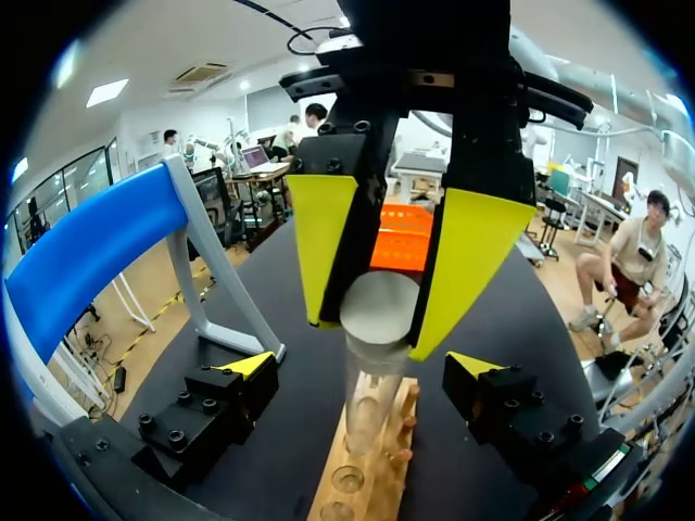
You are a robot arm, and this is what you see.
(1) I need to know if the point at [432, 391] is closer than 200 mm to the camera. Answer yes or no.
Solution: No.
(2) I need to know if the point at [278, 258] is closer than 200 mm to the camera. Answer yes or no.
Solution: No.
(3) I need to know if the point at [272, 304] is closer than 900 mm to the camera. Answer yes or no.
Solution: Yes.
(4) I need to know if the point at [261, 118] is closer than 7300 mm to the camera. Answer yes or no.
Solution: Yes.
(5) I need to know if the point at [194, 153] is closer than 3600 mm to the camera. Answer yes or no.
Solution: Yes.
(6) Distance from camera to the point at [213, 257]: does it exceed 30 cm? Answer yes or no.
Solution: No.
